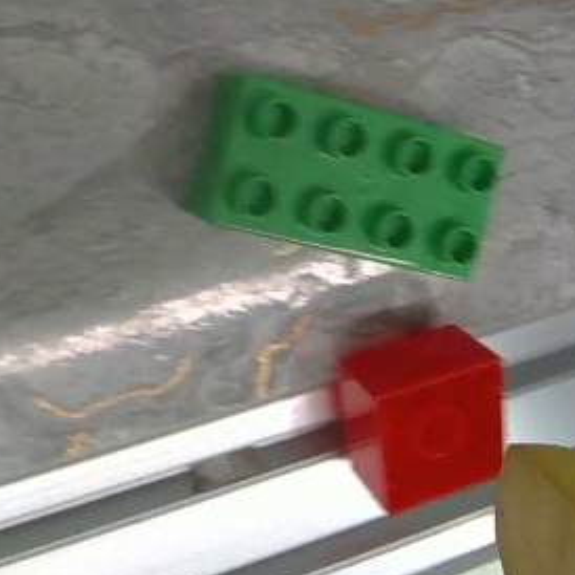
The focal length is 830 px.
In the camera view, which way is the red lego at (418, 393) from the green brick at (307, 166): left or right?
Right.

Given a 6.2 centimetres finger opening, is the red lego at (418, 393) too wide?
Nope.

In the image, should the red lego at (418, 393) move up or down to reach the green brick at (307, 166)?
Up.

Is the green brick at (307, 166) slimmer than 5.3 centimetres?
Yep.

